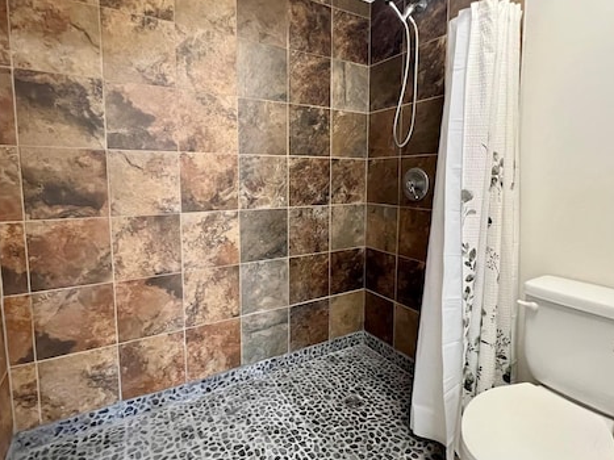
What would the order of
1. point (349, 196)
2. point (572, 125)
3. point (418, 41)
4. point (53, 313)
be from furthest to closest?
1. point (349, 196)
2. point (418, 41)
3. point (53, 313)
4. point (572, 125)

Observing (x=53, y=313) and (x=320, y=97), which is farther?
(x=320, y=97)

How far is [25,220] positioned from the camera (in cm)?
148

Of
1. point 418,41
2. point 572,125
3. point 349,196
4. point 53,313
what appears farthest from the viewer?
point 349,196

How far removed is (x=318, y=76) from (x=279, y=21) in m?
0.37

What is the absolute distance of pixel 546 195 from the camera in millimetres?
1435

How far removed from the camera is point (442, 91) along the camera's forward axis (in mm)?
1769

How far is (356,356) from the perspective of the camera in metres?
2.32

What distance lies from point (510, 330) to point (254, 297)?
129cm

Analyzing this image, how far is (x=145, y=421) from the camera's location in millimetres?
1753

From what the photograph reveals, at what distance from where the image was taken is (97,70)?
58.9 inches

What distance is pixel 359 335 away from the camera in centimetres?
245

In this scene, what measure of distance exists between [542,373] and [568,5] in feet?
4.70

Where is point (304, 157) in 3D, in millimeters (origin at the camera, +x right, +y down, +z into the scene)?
(-12, -445, 2065)

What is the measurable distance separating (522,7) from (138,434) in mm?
2555

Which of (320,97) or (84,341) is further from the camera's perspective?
(320,97)

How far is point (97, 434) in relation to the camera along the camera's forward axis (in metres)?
1.67

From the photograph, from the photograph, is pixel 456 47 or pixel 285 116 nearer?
pixel 456 47

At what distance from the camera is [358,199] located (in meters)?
2.31

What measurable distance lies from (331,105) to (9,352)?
200 centimetres

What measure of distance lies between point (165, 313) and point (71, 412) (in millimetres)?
568

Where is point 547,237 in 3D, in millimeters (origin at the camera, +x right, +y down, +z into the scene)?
(1008, 25, 1444)

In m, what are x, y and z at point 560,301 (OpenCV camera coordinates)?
(0.92, 0.25, 1.27)
